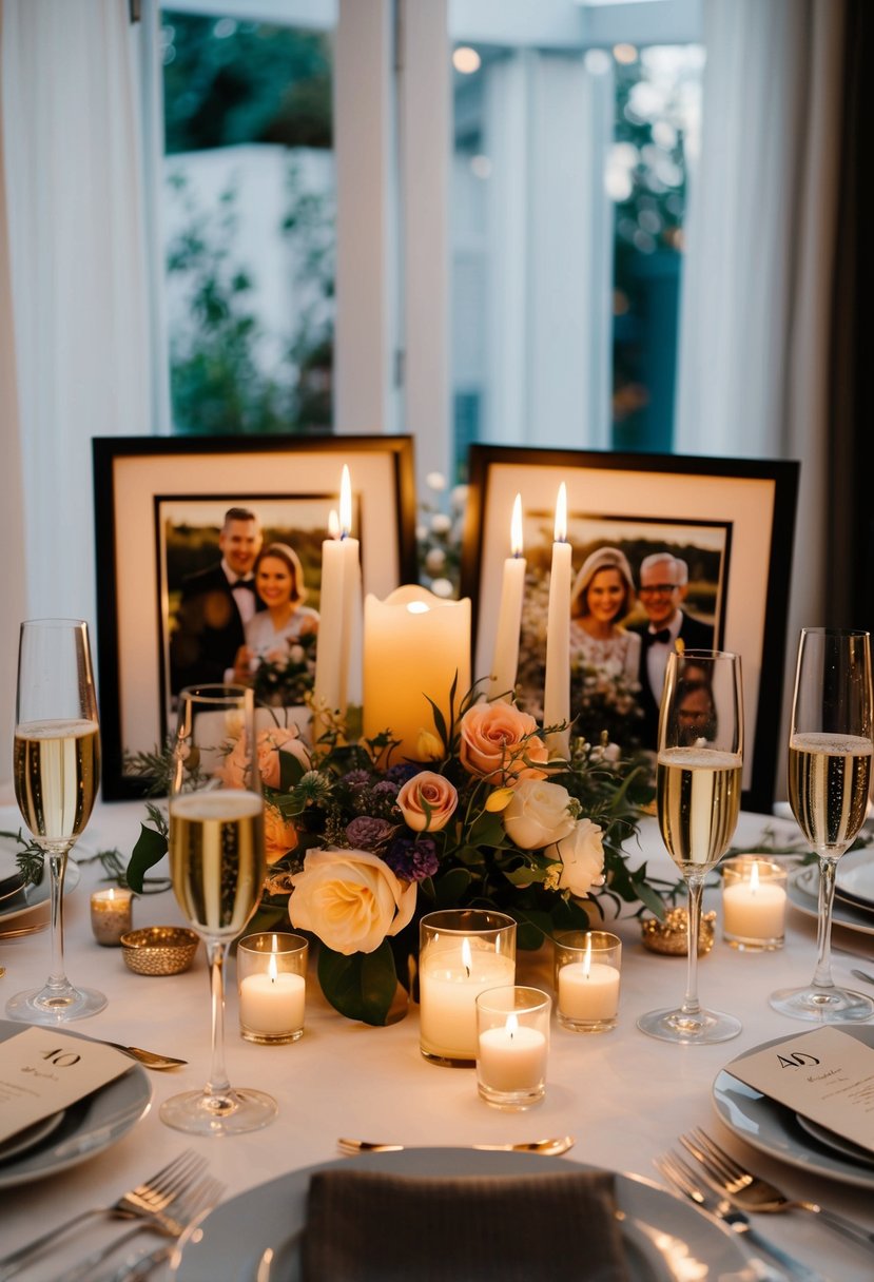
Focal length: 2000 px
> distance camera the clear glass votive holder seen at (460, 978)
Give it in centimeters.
I'd say 108.2cm.
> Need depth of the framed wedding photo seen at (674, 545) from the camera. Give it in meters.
It's roughly 1.582m from the lens.
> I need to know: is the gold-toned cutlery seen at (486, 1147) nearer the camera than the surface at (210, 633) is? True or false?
true
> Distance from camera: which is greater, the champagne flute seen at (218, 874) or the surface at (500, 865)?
The surface at (500, 865) is farther.
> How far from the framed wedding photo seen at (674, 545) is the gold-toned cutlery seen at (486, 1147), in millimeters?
734mm
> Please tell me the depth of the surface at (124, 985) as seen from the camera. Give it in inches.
Roughly 46.2in from the viewpoint.
